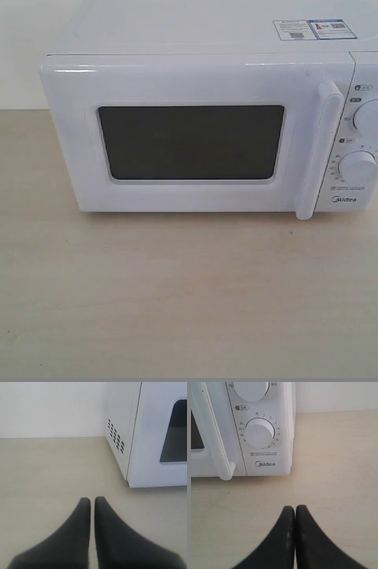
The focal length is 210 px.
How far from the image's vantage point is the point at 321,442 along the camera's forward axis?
51.2cm

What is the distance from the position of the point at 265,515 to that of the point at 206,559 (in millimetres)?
100

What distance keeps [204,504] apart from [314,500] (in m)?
0.190

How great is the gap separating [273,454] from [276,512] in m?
0.098

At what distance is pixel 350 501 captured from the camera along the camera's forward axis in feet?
1.145

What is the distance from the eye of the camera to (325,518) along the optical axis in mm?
327

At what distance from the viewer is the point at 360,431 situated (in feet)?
1.774

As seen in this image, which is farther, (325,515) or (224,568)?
(325,515)

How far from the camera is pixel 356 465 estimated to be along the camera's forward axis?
42.4 cm

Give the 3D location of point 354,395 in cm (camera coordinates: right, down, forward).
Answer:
(21.0, -24.0, 60.9)

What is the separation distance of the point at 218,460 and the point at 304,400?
390 millimetres

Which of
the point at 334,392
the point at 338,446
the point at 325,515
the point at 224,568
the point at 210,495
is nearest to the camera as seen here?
the point at 224,568

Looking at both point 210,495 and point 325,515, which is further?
point 210,495

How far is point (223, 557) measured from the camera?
292 mm

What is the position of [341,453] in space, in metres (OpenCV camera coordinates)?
(0.128, -0.049, 0.465)

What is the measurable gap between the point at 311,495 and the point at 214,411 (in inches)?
8.20

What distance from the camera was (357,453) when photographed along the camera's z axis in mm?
461

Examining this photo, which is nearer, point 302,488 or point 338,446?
point 302,488

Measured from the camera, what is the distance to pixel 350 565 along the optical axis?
65mm

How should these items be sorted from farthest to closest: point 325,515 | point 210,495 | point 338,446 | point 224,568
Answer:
1. point 338,446
2. point 210,495
3. point 325,515
4. point 224,568

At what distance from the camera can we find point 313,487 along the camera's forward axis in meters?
0.385

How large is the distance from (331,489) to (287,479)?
3.46 inches

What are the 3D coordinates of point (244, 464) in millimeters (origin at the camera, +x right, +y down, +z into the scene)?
(-72, -20, 381)
